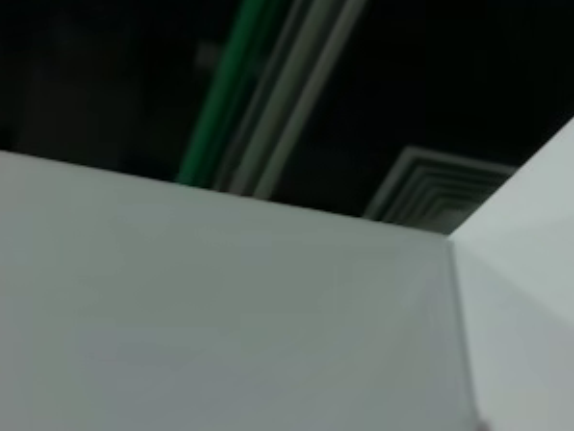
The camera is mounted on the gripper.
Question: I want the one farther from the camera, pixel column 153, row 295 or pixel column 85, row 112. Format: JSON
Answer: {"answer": "pixel column 85, row 112"}

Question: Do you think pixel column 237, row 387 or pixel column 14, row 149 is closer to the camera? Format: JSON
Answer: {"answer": "pixel column 237, row 387"}

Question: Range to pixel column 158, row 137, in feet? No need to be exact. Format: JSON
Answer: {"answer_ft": 11}

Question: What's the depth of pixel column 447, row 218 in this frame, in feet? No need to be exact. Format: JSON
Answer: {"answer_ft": 11}

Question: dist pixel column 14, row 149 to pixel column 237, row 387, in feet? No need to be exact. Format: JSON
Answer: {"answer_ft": 8}

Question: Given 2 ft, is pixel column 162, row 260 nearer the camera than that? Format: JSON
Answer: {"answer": false}

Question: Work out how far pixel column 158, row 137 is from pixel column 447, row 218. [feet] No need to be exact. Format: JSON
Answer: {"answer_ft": 3}

